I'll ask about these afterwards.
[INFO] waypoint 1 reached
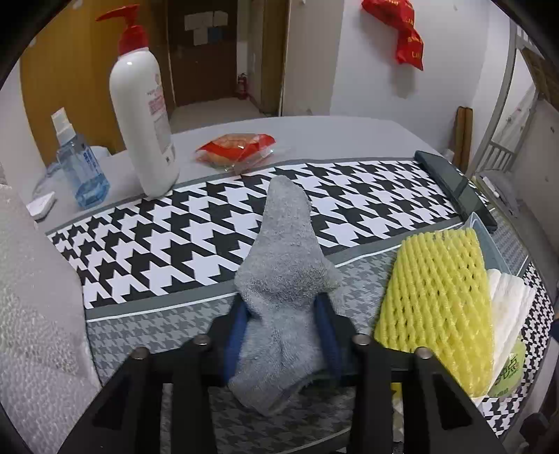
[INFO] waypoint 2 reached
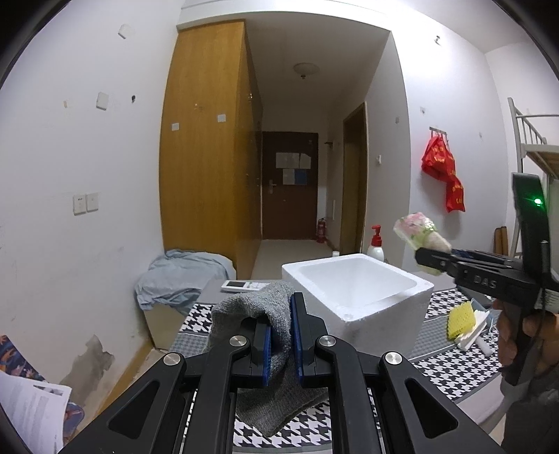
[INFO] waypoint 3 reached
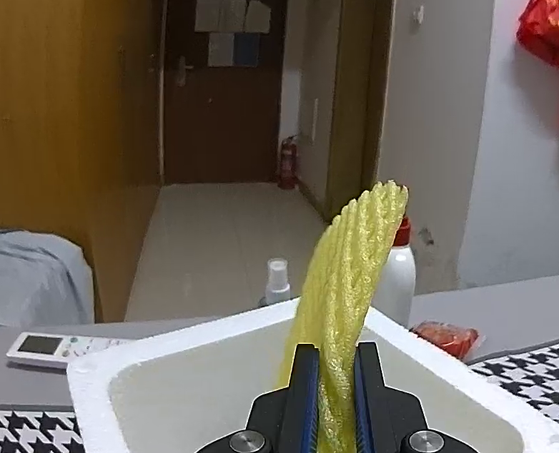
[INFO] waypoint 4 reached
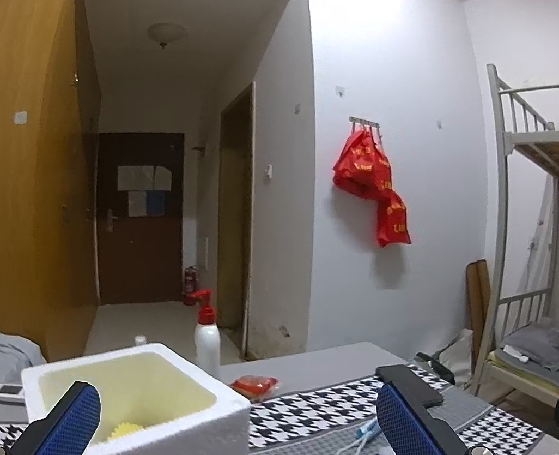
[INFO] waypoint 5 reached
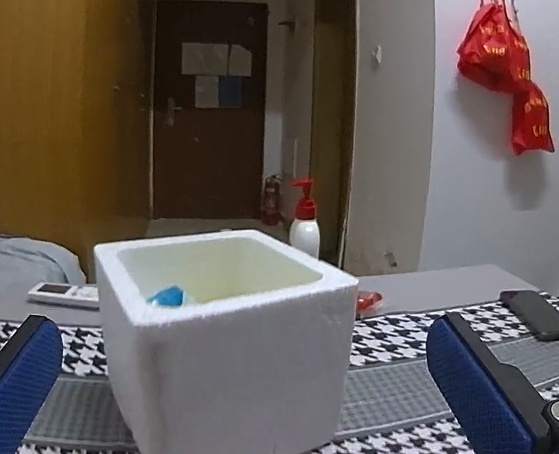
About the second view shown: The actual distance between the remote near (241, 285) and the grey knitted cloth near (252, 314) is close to 521mm.
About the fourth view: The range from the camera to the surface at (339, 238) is 1679mm.
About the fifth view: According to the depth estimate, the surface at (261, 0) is 3762mm from the camera.
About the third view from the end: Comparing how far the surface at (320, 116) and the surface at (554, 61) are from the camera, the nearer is the surface at (554, 61).
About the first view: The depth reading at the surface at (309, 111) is 1271mm.
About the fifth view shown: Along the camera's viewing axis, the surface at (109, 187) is 2051mm out.
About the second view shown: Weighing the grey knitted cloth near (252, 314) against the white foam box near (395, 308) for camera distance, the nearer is the grey knitted cloth.
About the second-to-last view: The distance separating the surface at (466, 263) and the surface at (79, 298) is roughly 2934mm.
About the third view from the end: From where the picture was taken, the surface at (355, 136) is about 2826mm away.
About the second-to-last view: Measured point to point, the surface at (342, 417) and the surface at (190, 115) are 4024mm apart.
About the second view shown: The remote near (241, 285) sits 588mm from the camera.
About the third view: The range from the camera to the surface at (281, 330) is 246mm.
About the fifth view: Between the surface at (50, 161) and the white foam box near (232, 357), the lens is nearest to the white foam box near (232, 357).
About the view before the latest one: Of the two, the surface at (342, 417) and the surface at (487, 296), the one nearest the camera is the surface at (342, 417).
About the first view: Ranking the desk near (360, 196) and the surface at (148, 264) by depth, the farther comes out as the desk near (360, 196).
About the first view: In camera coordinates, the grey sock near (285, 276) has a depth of 113mm.
